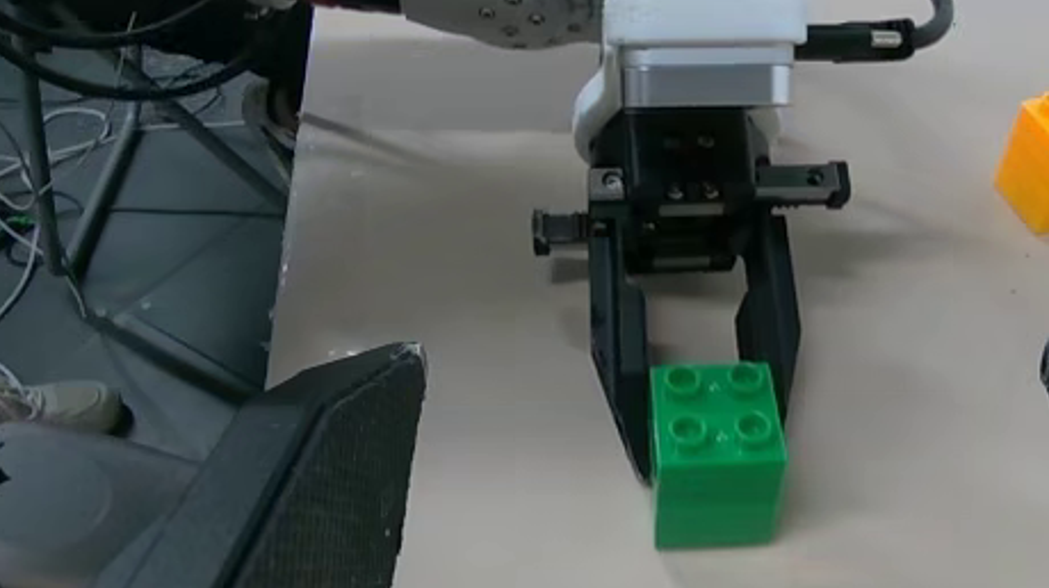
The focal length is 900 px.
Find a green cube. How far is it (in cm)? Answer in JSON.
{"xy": [719, 450], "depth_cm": 21.3}
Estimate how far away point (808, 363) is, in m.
0.274
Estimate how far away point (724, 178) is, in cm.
25.9
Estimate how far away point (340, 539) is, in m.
0.074
